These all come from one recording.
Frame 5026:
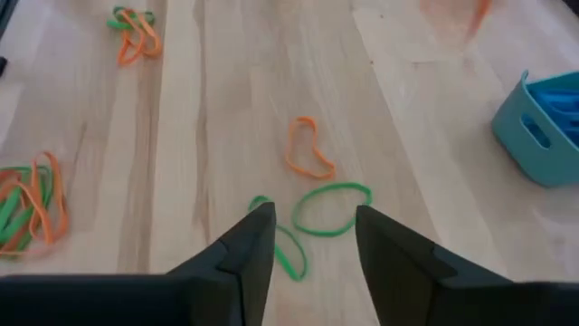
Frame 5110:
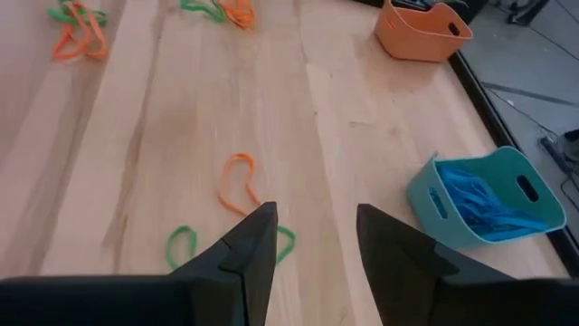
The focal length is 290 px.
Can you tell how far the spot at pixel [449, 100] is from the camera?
474 millimetres
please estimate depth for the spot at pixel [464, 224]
263 millimetres
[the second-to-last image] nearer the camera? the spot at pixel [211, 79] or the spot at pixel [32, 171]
the spot at pixel [32, 171]
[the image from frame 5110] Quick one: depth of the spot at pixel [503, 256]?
336 millimetres
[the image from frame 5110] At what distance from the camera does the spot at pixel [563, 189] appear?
1945 millimetres
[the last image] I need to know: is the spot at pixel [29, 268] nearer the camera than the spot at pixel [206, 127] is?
yes
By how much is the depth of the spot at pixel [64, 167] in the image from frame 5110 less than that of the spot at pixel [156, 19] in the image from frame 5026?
118 millimetres
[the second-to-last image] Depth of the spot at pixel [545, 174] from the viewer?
252 millimetres
